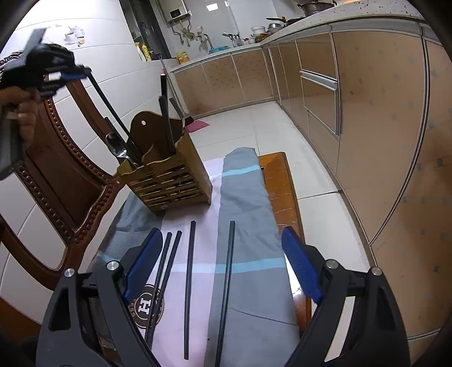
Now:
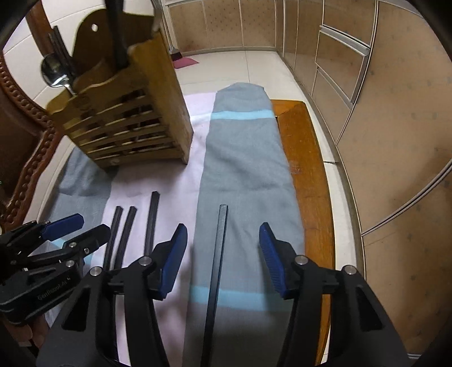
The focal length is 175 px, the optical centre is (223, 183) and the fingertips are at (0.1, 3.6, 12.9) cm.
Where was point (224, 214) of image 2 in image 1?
[233, 225]
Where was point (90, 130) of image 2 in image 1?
[149, 186]
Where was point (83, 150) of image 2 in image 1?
[141, 199]
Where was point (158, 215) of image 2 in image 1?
[195, 233]
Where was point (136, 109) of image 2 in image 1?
[180, 174]
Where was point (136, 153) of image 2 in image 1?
[179, 200]
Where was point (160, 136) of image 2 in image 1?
[194, 188]
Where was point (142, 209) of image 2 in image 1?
[185, 232]
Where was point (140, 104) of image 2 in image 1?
[182, 172]
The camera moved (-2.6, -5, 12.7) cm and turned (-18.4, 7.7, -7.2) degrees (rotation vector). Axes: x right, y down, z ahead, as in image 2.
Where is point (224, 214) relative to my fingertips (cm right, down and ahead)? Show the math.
Same point in image 1: (233, 225)
Lens distortion: small
Corrected for the turn = (233, 225) rotated by (18.4, -7.7, 7.2) degrees = (208, 168)
Parallax in y = 168 - 214 = -46 px
Pixels from centre = 168 - 183 = -15 px
Depth = (focal length * move down - pixels from centre * move ahead) / parallax = (175 * (-5) - (-15) * 12.7) / (-46) = (-875 - (-190.5)) / (-46) = -684.5 / (-46) = 14.9 cm
Right of the camera = (x - centre x) * depth / focal length = (224 - 223) * 14.9 / 175 = 0.1 cm
Down from the camera = (y - centre y) * depth / focal length = (214 - 183) * 14.9 / 175 = 2.6 cm
From the fingertips = (right, down, depth) - fingertips = (0.1, 2.6, 14.9) - (0.1, 3.6, 12.9) = (0.0, -1.0, 2.0) cm
Between the fingers? no
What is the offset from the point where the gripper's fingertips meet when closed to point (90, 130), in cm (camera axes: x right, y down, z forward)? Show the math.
Same point in image 1: (149, 186)
Lens distortion: too large to triangulate
Depth by eye ≈ 14.3 cm
Right of the camera ≈ -14.6 cm
Down from the camera ≈ -5.8 cm
From the fingertips = (right, down, depth) - fingertips = (-14.6, -5.8, 14.3) - (0.1, 3.6, 12.9) = (-14.7, -9.4, 1.4) cm
Between the fingers? no
